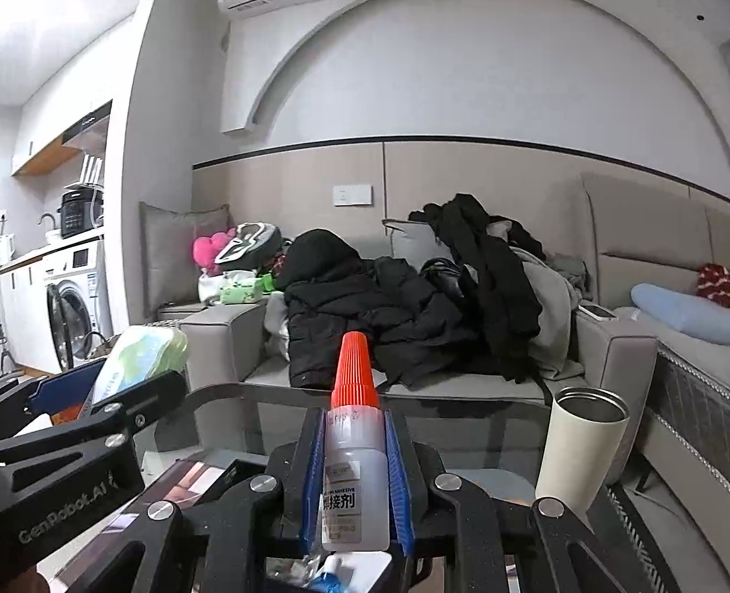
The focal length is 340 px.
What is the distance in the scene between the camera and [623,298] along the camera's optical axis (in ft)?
3.741

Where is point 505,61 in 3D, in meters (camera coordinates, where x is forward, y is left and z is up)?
(1.296, -0.696, 1.192)

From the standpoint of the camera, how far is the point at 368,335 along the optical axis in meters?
0.976

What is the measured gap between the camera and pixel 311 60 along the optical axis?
146.7cm

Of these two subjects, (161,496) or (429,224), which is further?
(429,224)

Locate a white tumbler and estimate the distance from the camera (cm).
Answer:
(582, 450), 23.5 cm

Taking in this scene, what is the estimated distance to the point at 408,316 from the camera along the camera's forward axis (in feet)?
3.193

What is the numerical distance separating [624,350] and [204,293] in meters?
1.503

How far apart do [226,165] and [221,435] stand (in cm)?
153.4

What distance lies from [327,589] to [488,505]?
0.198 meters

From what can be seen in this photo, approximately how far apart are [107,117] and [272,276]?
1.473 m

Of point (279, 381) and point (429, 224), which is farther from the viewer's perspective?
point (429, 224)

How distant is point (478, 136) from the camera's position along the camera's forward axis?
137.9 centimetres

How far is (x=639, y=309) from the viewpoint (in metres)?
1.048

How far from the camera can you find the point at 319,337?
0.944 m

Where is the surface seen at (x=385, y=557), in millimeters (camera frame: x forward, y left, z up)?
(212, -19, -206)

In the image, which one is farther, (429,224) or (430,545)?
(429,224)

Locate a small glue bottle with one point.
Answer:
(353,483)

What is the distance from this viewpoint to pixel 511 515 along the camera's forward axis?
0.210ft
